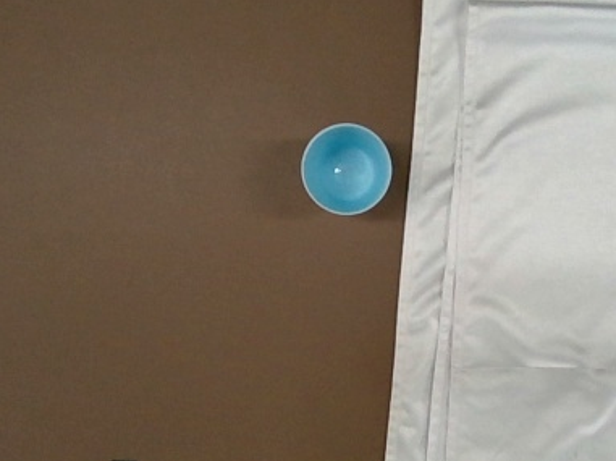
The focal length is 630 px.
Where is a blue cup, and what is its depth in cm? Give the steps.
Location: (346, 169)
Endpoints: (346, 123), (346, 215)
Apparent size = 215 - 123 = 92 px
Actual size ≈ 8.3 cm
Distance from the camera = focal length · actual size / apparent size = 630 · 8.3 / 92 = 56.8 cm
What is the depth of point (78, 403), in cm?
62.7
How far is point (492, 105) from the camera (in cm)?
60.8
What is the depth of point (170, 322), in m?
0.622
